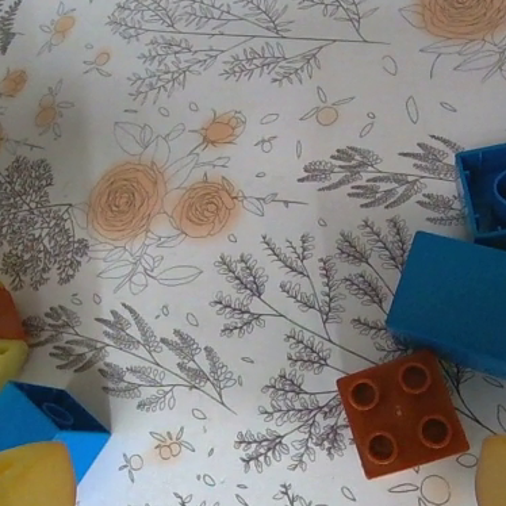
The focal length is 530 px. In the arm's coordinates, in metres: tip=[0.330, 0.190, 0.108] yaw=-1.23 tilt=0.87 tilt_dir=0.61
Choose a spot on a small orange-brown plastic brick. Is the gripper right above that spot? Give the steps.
Small orange-brown plastic brick: pixel (402, 414)
Going straight down, the gripper lands at: (358, 471)
Gap right in the picture ≈ 0.017 m
Gap up in the picture ≈ 0.016 m
Picture right, in the arm's axes = (cos(yaw), sin(yaw)) = (cos(-1.23), sin(-1.23)) = (0.334, -0.942)
Picture up, in the arm's axes = (-sin(yaw), cos(yaw)) = (0.942, 0.334)
Move = gap right × picture right + gap up × picture up = 0.017 × (0.334, -0.942) + 0.016 × (0.942, 0.334) = (0.021, -0.011) m
Goal = tip + move = (0.330, 0.190) + (0.021, -0.011) = (0.351, 0.179) m
Length of the move = √(0.021² + (-0.011)²) = 0.024 m
Lined up (within 0.02 m)? 0.024 ≥ 0.02, so no
